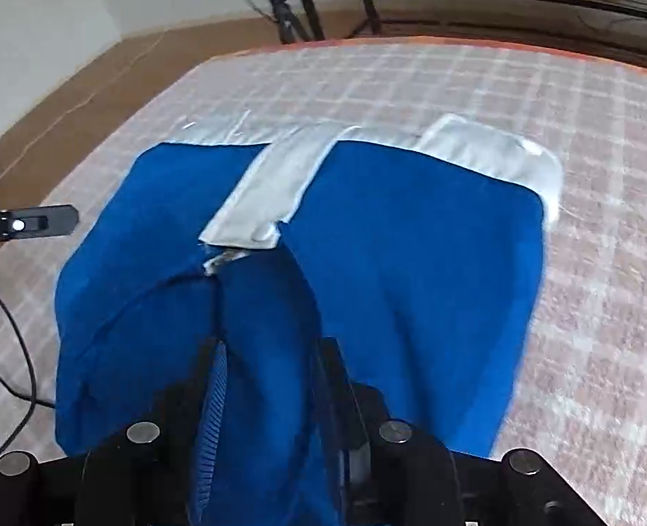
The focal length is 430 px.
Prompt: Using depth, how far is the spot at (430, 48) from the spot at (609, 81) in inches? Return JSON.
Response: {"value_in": 8.7}

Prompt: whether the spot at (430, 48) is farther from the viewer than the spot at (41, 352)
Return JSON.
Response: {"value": true}

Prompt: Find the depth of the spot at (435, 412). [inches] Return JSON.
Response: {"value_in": 6.8}

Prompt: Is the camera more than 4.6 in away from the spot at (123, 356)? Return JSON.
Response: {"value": true}

